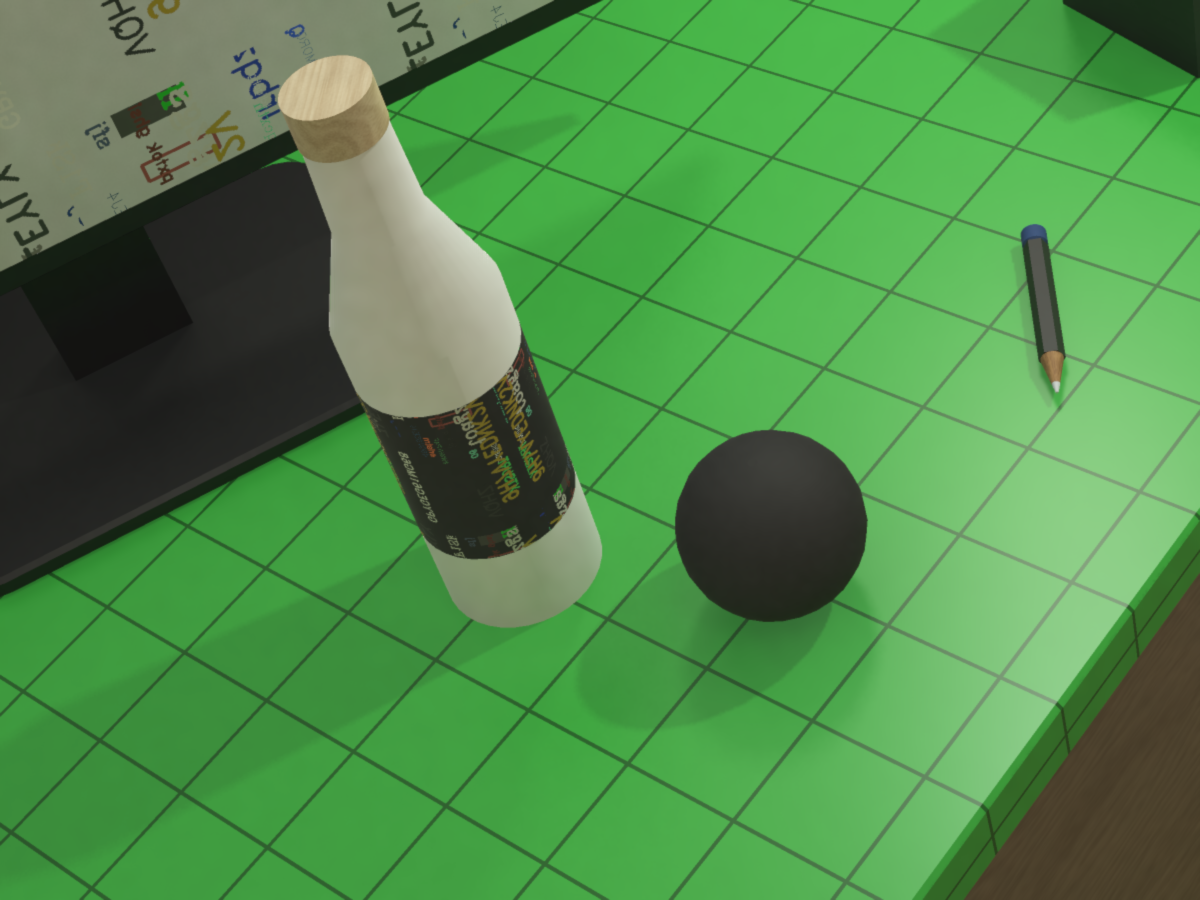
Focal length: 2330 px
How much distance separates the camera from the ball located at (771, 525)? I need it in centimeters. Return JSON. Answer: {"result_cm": 77.6}
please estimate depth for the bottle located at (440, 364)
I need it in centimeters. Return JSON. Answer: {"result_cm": 75.2}
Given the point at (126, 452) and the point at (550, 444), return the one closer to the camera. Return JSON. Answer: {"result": "point at (550, 444)"}
